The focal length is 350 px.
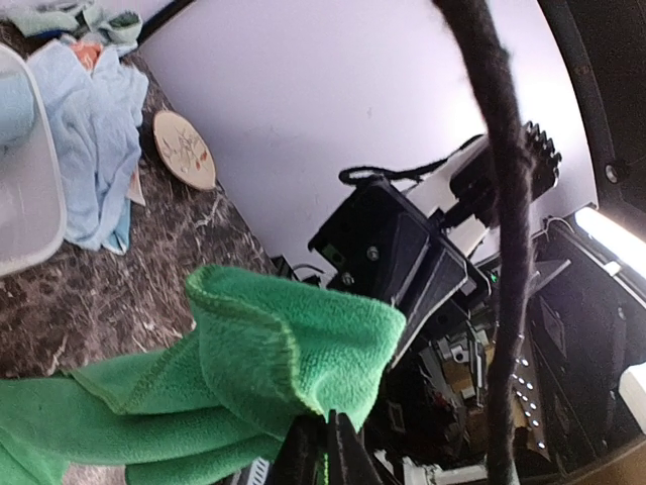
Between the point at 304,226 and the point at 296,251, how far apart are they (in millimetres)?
76

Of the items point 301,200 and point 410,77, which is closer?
point 410,77

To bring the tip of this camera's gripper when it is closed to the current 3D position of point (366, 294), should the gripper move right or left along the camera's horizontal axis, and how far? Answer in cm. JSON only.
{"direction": "right", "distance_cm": 2.4}

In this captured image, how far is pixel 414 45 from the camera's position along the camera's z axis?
0.708 meters

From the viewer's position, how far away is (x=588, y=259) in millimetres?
629

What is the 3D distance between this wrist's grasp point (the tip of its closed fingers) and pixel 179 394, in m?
0.058

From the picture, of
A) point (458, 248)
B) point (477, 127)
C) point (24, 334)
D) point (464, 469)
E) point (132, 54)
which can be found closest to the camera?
point (458, 248)

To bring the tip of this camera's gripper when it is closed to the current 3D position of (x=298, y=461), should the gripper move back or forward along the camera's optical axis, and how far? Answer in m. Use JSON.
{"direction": "back", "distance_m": 0.026}

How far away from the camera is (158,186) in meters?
0.577

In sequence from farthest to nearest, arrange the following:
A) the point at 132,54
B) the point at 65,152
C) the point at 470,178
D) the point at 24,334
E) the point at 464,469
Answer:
1. the point at 464,469
2. the point at 132,54
3. the point at 65,152
4. the point at 24,334
5. the point at 470,178

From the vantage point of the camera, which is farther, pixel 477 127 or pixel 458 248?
pixel 477 127

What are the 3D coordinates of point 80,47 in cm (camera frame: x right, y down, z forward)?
(-36.3, -30.3, 39.1)

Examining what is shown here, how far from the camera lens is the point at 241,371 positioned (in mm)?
100

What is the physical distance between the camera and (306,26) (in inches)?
28.18

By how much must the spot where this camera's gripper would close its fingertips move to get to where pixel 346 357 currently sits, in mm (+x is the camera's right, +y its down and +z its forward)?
(8, -16, 19)

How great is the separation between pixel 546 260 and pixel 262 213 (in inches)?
32.06

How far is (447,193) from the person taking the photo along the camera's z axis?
0.172 metres

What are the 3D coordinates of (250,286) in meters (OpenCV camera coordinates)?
(-0.022, 0.015, 0.118)

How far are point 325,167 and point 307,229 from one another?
0.175 meters

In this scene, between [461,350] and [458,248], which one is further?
[461,350]

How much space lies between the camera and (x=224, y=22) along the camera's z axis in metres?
0.724

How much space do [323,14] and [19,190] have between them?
0.726m

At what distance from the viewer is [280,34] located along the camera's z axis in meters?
0.729

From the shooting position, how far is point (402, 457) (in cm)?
100.6

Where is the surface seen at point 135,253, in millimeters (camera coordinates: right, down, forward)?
(-261, 14, 460)

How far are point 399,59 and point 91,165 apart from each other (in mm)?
688

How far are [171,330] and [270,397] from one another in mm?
421
